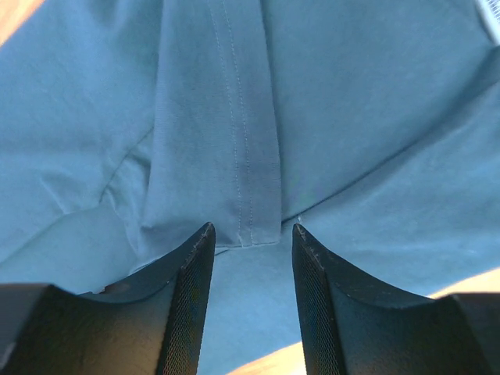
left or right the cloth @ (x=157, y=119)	left
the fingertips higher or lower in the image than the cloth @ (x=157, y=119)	lower
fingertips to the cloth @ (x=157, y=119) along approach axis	4.7 centimeters
